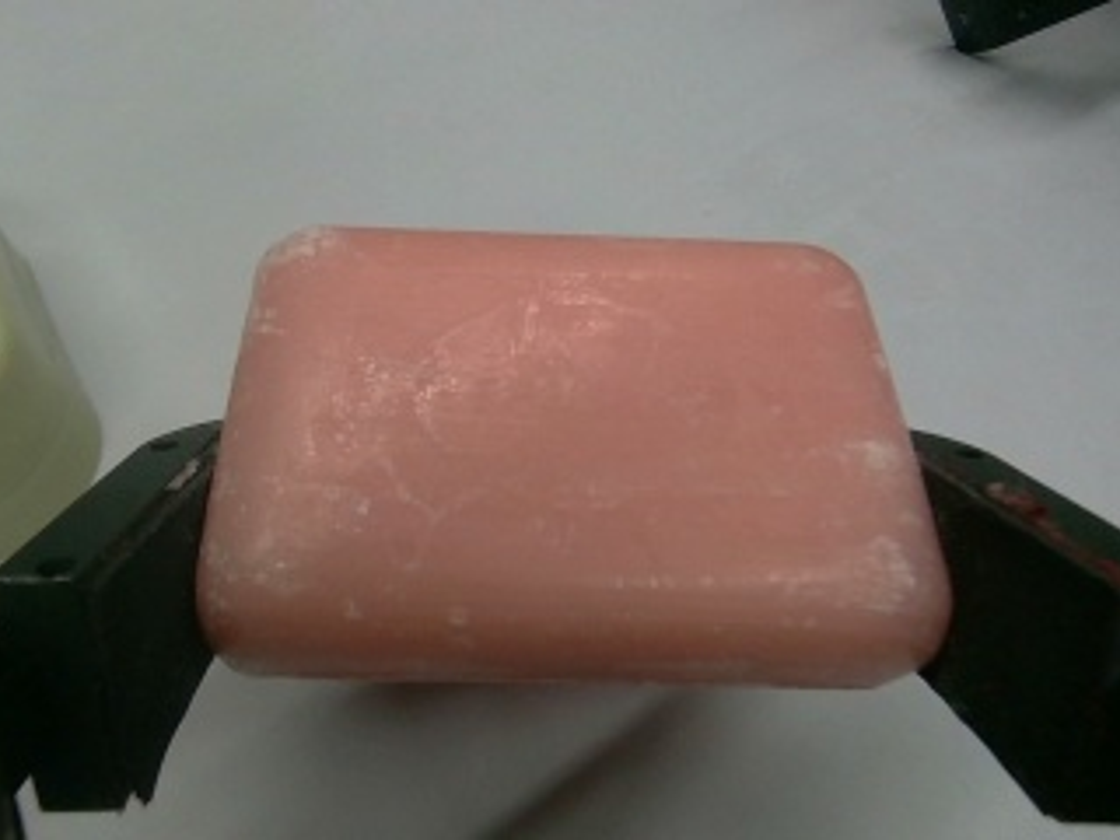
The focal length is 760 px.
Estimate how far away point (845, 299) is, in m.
0.085
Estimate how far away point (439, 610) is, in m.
0.067
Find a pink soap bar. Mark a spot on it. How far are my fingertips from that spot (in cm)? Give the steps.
Where the fingertips would meet: at (545, 463), depth ≈ 11.2 cm
Pink soap bar: at (565, 481), depth ≈ 7.2 cm
Forward = object depth - fingertip depth = 7.2 - 11.2 = -4.0 cm
Right of the fingertips ≈ -0.2 cm
Down from the fingertips ≈ -0.1 cm
Distance = √(forward² + right² + down²) = √((-4.0)² + (-0.2)² + (-0.1)²) = 4.0 cm
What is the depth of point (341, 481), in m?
0.072
